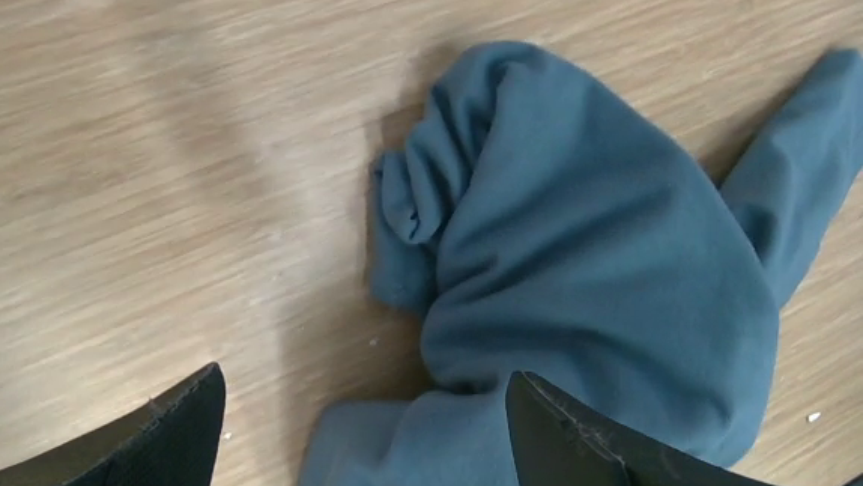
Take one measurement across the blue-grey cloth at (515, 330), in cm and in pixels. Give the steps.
Actual size ≈ 15.8 cm
Edge pixels: (375, 296), (769, 392)
Size in the image = sqrt((769 - 375)^2 + (392 - 296)^2) = 406 px
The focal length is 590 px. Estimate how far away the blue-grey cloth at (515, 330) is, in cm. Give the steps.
Distance from the camera = focal length * actual size / size in the image = 590 * 15.8 / 406 = 23.0 cm
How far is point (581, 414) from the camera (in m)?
0.110
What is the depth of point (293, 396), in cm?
28.3
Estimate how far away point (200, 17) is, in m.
0.221
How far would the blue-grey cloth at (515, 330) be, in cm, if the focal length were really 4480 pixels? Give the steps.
Distance from the camera = focal length * actual size / size in the image = 4480 * 15.8 / 406 = 174.3 cm
